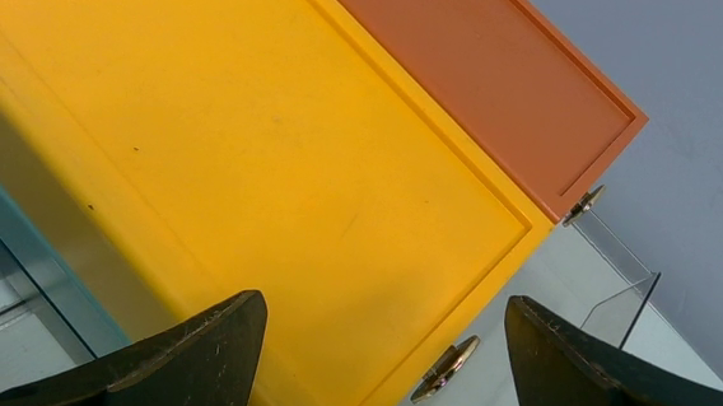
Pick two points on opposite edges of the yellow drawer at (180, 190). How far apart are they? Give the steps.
Actual size ≈ 17.5 cm
Opposite edges: (86, 282), (356, 22)
Size in pixels = √((356 - 86)² + (282 - 22)²) = 375 px
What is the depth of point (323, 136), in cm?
21.3
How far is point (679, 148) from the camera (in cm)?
58.5
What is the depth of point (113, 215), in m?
0.156
